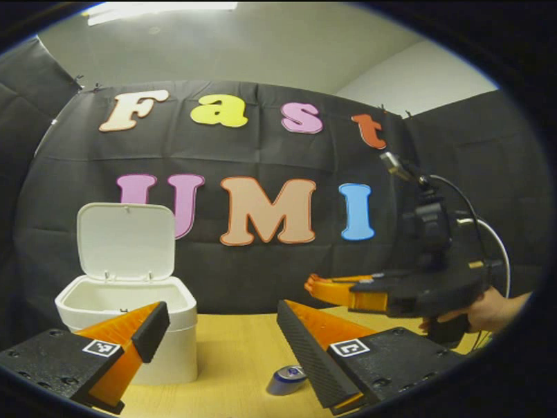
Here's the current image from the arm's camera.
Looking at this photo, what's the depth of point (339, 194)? 82.6 centimetres
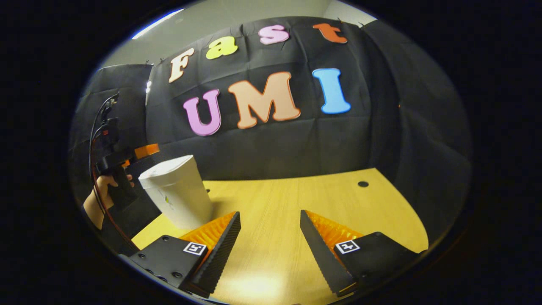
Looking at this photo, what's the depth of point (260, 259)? 28.5 centimetres
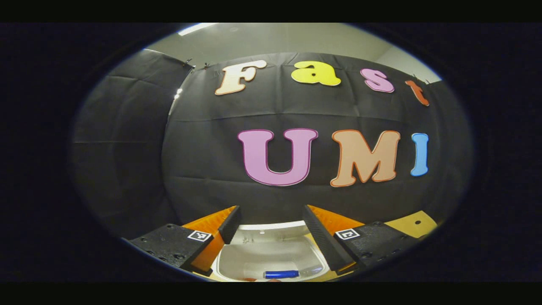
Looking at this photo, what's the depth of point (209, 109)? 61.4 centimetres
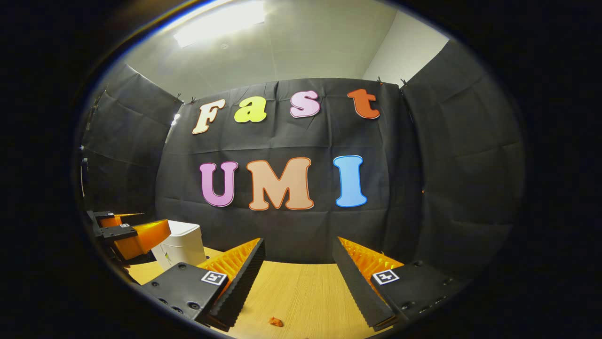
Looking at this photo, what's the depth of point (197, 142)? 89.5 centimetres
